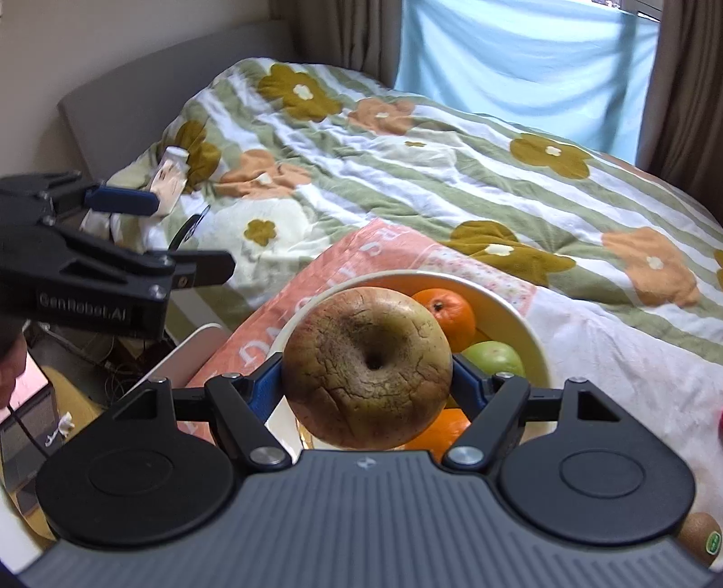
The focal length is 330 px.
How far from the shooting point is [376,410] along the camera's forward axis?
0.10m

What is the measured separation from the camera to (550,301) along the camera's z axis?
0.928ft

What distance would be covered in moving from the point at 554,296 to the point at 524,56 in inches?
50.38

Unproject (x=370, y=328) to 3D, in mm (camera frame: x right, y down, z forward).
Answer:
(2, 17, 113)

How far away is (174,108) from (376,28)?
2.955 feet

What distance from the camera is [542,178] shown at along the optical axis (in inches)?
30.45

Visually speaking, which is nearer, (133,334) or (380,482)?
(380,482)

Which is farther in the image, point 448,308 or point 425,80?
point 425,80

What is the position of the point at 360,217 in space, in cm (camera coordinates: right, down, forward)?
(-0.8, -12.9, 71.2)

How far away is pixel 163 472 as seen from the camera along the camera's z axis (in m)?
0.04

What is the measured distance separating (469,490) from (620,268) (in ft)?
2.33

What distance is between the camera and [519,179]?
77.4 cm

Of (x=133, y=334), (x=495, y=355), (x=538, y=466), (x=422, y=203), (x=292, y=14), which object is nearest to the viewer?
(x=538, y=466)

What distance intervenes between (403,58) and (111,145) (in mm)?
1276

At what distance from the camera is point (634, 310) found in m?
0.49

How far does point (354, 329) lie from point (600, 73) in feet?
4.90

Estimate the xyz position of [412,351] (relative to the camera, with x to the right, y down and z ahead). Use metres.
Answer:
(0.016, 0.024, 0.109)

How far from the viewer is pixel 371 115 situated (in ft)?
3.51

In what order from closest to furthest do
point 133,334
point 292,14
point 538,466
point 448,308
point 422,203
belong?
point 538,466 → point 133,334 → point 448,308 → point 422,203 → point 292,14

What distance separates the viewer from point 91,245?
4.03 inches

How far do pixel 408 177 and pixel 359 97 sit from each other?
0.59 metres

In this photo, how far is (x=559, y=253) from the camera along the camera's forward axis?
60.7 cm

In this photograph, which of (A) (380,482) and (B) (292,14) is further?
(B) (292,14)
